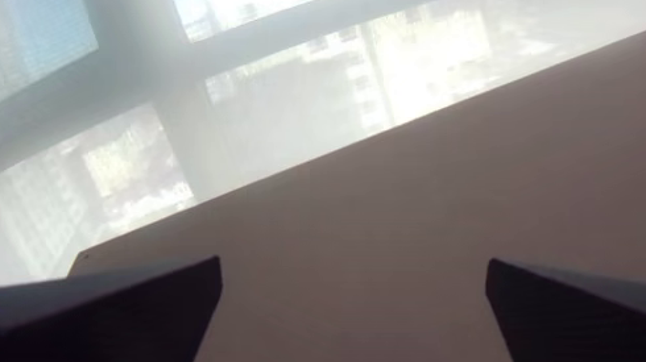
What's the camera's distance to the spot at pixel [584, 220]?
26.0 centimeters
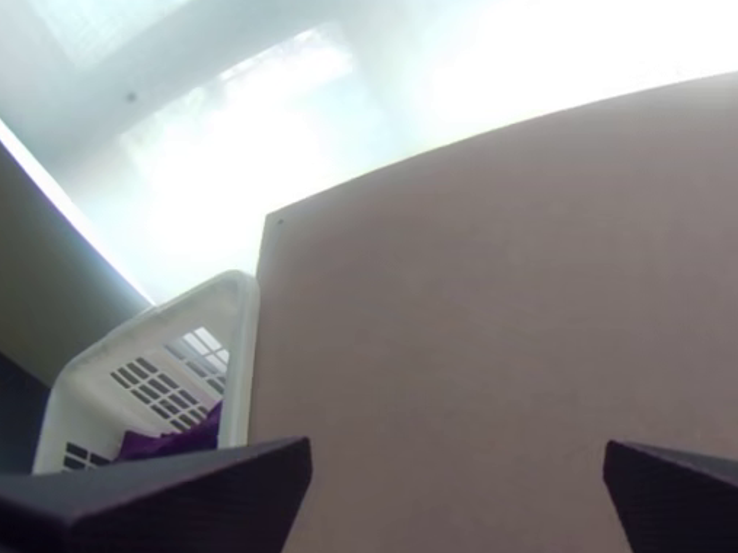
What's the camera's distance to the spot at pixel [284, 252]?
52.1 centimeters
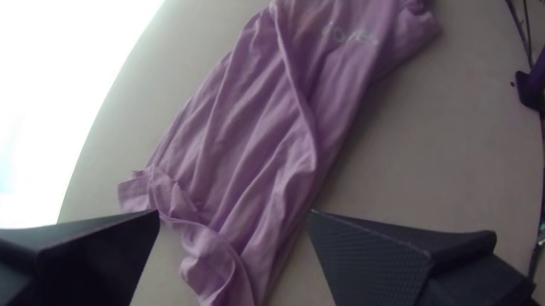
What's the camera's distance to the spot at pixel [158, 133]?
35.2 centimeters
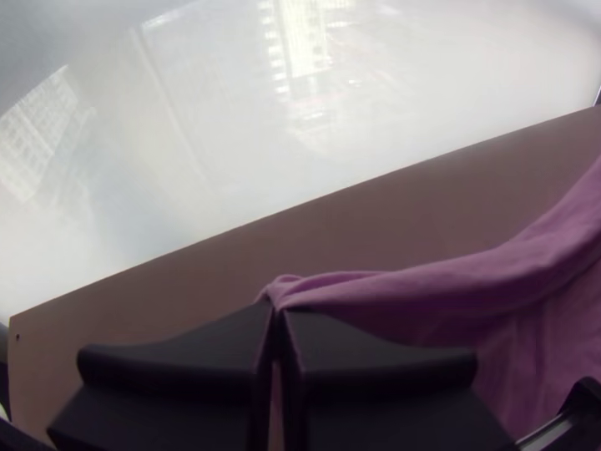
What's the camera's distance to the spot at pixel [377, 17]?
23.9 centimeters
